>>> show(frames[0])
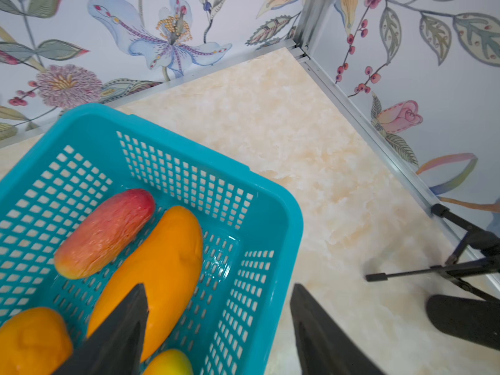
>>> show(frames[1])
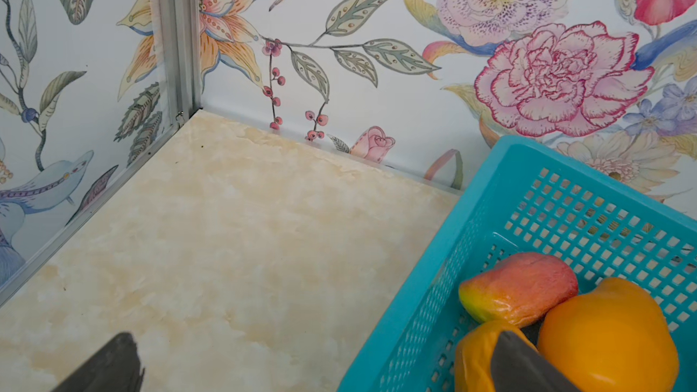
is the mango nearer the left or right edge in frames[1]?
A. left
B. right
B
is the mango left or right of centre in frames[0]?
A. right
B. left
B
